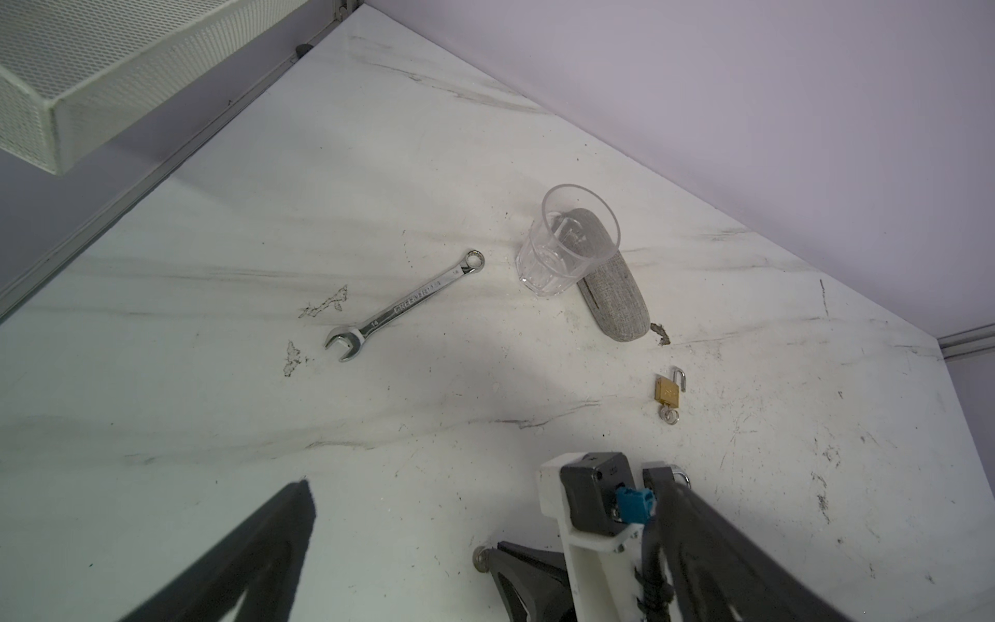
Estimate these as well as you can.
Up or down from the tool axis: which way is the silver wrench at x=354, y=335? Move the gripper down.
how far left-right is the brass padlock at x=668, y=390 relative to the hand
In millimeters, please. Just about 202 mm to the right.
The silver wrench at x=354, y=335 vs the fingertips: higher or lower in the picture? In the picture, the silver wrench at x=354, y=335 appears higher than the fingertips.
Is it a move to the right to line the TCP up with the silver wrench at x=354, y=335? no
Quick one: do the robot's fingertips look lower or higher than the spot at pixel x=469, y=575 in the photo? The robot's fingertips are higher in the photo.
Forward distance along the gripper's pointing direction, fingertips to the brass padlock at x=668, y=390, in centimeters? It's 24.2 cm.
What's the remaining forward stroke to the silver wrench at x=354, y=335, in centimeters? 20.6 cm from the fingertips.
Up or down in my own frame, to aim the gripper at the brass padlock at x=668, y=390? You'd move down.
